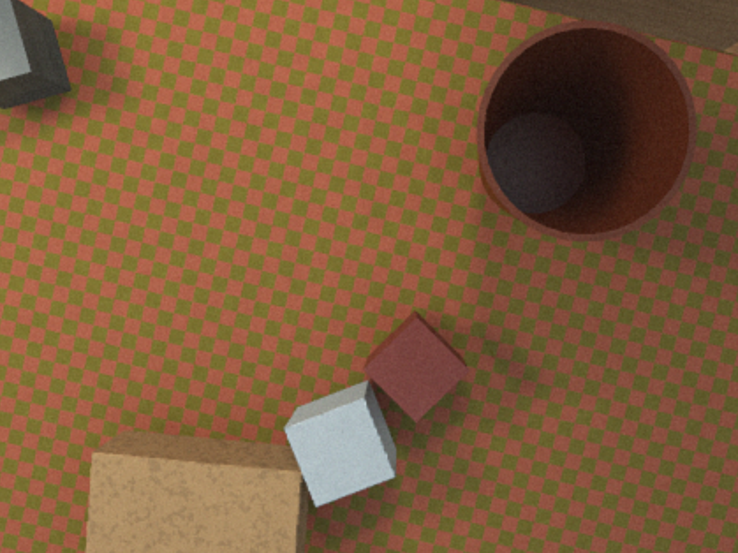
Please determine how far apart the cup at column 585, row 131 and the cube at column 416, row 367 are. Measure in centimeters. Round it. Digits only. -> 15
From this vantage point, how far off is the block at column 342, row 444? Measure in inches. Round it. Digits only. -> 13
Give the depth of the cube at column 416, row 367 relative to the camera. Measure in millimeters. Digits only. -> 331
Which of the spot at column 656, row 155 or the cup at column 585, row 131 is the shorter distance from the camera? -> spot at column 656, row 155
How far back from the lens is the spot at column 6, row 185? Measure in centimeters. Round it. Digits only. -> 38
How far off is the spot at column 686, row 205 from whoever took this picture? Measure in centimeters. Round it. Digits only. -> 36
